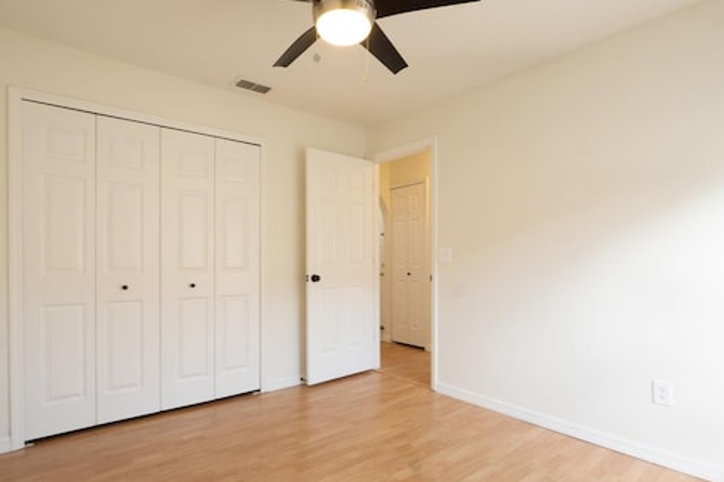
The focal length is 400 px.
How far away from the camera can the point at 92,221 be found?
2.71 meters

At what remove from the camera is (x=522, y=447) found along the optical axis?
2399 mm

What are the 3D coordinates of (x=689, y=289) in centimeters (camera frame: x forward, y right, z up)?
(217, 180, -28)

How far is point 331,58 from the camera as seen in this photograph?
9.24ft

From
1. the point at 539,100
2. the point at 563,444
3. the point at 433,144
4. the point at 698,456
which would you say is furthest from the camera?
the point at 433,144

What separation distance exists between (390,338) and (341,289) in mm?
2085

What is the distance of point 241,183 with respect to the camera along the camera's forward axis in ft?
11.2

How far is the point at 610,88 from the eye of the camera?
2.54 meters

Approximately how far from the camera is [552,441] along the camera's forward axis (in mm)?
2485

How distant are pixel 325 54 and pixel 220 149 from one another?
1.18 meters

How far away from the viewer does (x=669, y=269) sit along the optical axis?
223 centimetres

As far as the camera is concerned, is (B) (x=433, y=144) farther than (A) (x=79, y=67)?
Yes

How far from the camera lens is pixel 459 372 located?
329cm

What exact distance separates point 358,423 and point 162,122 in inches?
104

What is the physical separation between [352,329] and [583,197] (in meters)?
2.33

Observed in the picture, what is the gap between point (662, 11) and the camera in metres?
2.30

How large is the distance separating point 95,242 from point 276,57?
1782 millimetres

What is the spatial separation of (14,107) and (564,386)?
3934 mm

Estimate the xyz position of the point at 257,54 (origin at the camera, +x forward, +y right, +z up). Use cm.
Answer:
(280, -71, 127)

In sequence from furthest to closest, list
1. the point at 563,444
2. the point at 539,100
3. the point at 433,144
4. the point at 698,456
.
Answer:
the point at 433,144 > the point at 539,100 > the point at 563,444 > the point at 698,456

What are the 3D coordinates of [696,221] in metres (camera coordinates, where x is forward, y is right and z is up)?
(2.16, 1.81, 0.10)

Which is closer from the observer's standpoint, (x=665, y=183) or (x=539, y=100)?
(x=665, y=183)

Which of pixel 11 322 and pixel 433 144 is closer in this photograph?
pixel 11 322
